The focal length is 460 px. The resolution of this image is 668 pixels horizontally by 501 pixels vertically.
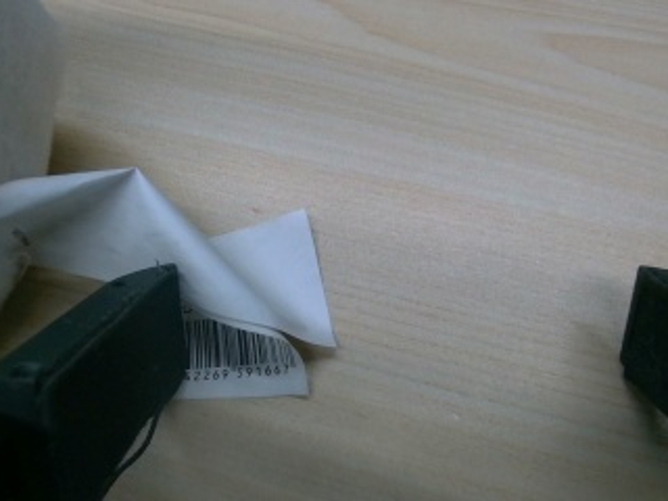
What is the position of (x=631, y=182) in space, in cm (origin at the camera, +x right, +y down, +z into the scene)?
(7.8, -1.8, 11.4)

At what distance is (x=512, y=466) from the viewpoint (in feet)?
0.286

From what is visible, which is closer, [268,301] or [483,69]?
[268,301]

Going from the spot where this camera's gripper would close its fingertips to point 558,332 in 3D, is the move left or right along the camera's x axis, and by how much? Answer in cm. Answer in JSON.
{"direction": "right", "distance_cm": 3.4}

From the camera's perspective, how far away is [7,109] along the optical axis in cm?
8.7

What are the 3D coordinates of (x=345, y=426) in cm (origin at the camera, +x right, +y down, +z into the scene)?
(0.3, 3.6, 9.3)

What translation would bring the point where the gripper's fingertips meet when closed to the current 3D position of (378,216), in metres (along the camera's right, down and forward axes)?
(-0.005, -0.015, 0.002)

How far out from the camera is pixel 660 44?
13.6 cm

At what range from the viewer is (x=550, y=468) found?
8.6cm

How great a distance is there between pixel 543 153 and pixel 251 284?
84 mm

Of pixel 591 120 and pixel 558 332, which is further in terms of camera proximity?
pixel 591 120

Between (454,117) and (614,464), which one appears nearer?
(614,464)

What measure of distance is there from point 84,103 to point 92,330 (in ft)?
0.329

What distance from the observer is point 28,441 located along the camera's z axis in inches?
2.13

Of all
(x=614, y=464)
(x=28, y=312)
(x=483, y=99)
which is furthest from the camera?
(x=483, y=99)

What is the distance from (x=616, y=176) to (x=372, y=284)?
0.072m

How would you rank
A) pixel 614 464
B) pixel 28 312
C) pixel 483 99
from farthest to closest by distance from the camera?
1. pixel 483 99
2. pixel 28 312
3. pixel 614 464

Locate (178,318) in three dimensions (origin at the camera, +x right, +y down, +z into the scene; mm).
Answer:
(-28, 12, 84)

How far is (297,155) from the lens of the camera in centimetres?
12.4

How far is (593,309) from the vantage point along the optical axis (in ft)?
0.327

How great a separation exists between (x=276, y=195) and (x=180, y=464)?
65 mm

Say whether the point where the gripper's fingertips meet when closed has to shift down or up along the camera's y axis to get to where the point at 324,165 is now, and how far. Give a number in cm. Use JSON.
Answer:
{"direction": "up", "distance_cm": 2.9}

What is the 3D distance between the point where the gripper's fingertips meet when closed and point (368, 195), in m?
0.022

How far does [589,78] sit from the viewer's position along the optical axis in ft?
0.429

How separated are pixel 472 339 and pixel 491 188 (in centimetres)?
4.1

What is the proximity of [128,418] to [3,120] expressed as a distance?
60mm

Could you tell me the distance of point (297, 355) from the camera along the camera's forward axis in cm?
9.9
